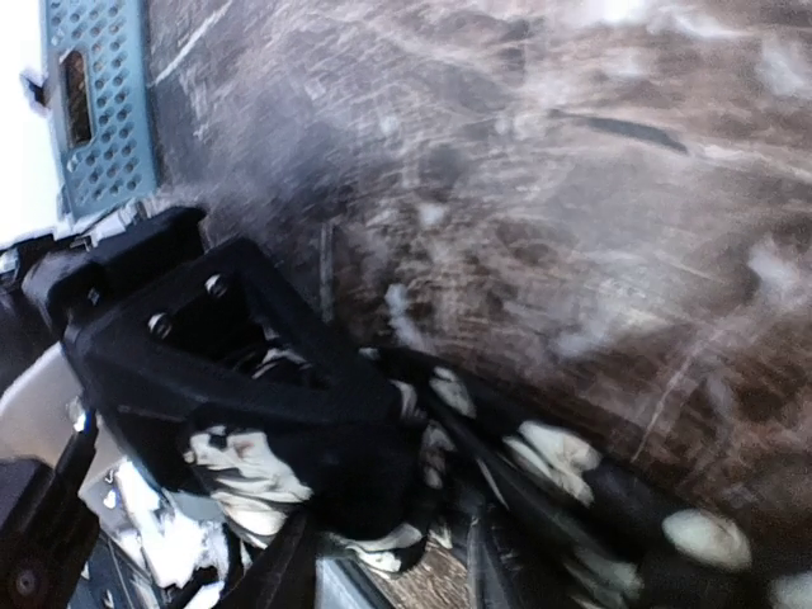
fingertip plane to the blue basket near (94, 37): 23.7 cm
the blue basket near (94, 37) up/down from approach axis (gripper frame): up: 17.2 cm
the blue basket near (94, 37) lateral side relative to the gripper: left
